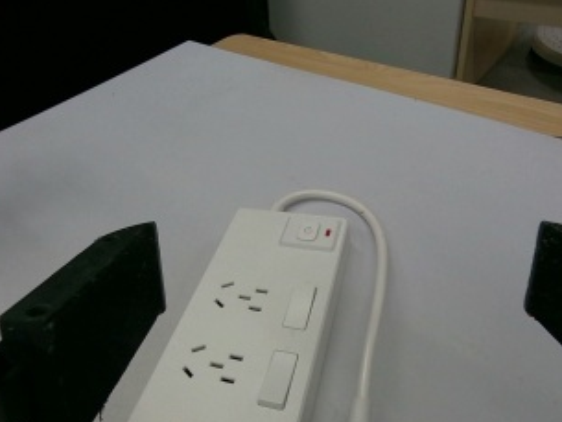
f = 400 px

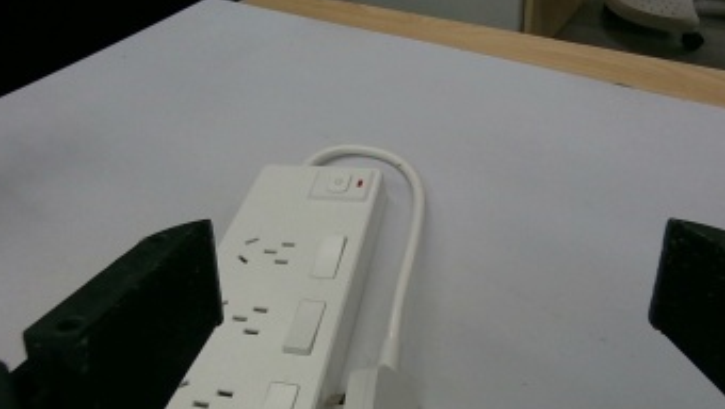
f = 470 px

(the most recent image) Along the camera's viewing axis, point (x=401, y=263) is 25.1 centimeters out.
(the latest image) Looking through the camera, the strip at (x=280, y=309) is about 23.7 centimeters away.
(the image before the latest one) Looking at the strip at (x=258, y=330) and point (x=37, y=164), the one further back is point (x=37, y=164).
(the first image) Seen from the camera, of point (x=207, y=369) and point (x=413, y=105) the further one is point (x=413, y=105).
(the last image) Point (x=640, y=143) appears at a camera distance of 31.9 centimeters.
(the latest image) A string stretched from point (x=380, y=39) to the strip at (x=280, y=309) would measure 35.4 centimeters.
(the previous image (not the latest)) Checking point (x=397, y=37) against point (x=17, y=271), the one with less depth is point (x=17, y=271).
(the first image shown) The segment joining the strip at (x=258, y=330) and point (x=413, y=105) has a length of 30.4 centimeters.
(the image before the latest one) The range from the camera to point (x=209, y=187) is 37.2 centimeters.
